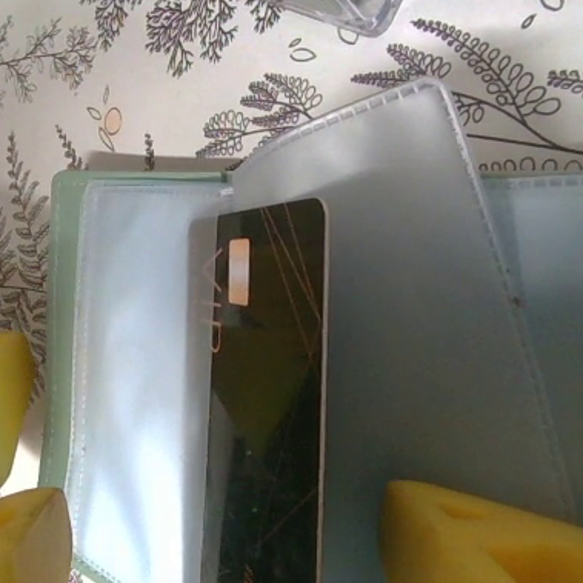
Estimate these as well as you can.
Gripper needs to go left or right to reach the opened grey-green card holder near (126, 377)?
Left
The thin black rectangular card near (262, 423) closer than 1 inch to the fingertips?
Yes
